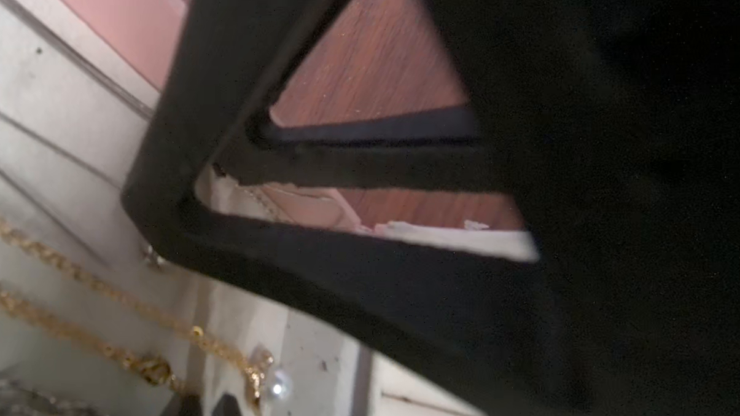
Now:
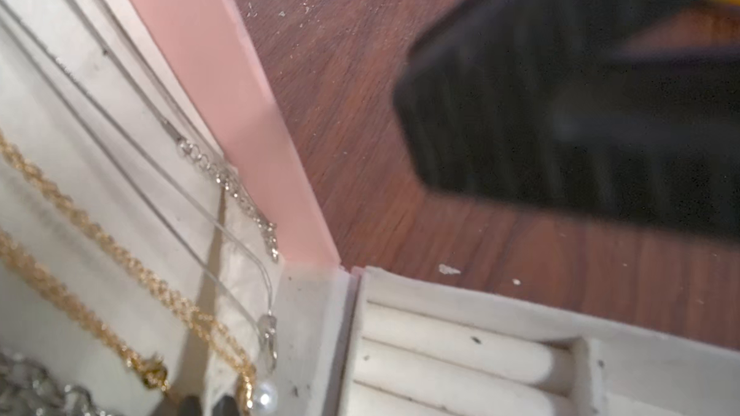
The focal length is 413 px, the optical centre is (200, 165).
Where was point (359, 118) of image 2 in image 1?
[363, 76]
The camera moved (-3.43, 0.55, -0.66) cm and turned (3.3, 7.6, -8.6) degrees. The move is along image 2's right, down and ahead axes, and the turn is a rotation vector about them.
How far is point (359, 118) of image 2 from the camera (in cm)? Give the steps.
In image 1: (363, 76)
Lens distortion: small
With the camera's turn undone = (363, 76) rotated by (-3.3, -7.6, 8.6) degrees = (310, 124)
Shift in x = 310 - 359 = -49 px
Pixels from centre = 310 - 200 = 110 px
Depth = (focal length * move right - pixels from centre * move ahead) / shift = (413 * (-3.43) - 110 * (-0.66)) / (-49) = (-1416.59 - (-72.6)) / (-49) = -1343.99 / (-49) = 27.4 cm
